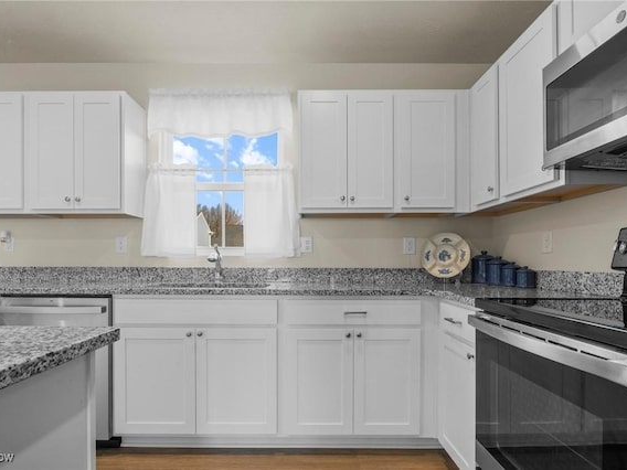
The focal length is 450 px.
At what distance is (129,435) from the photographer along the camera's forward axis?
8.03 feet

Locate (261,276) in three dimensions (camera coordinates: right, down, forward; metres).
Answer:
(-0.35, 0.28, 3.05)

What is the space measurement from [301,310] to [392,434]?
82 centimetres

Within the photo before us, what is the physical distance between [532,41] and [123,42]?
231 centimetres

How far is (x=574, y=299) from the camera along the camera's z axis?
173cm

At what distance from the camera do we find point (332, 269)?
10.1 feet

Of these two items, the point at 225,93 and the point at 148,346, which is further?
the point at 225,93

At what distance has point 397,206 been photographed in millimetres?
2773

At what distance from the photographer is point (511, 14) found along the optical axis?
251 cm

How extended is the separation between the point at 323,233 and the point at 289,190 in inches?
14.8

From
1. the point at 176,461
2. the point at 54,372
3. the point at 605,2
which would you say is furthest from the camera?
the point at 176,461

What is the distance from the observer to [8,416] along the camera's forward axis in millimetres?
761

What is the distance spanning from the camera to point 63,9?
2.44 meters

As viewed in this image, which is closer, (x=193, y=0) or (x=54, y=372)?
(x=54, y=372)

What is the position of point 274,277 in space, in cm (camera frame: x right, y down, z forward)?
(-26, 29, 305)

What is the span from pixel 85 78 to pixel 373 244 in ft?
7.56

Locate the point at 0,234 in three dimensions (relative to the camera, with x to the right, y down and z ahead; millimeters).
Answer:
(-2138, -4, 3071)

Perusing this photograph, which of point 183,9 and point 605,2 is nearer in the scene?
point 605,2

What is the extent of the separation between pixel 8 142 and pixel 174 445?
2.05m

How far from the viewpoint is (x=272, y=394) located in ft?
7.93

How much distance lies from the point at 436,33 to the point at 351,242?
139 centimetres

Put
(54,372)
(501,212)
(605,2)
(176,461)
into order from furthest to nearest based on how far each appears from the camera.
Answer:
(501,212) > (176,461) > (605,2) > (54,372)

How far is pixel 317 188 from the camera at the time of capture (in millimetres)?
2768
